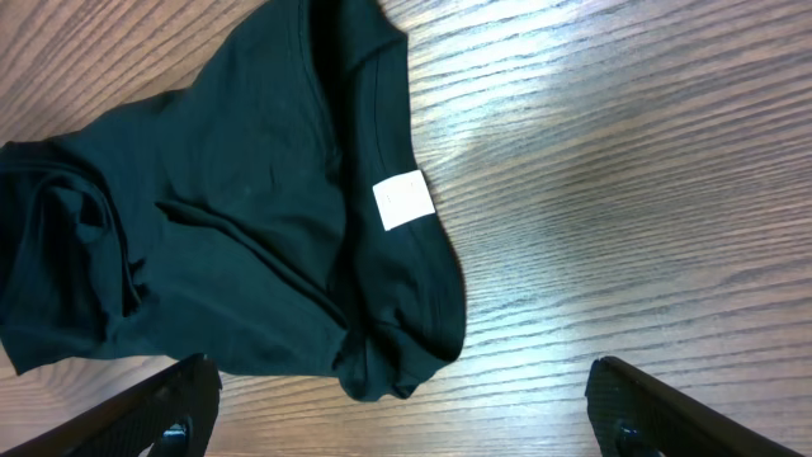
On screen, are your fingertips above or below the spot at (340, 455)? above
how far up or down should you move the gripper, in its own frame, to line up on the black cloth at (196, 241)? 4.3 cm down
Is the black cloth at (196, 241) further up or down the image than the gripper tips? up
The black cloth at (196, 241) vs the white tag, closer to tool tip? the white tag
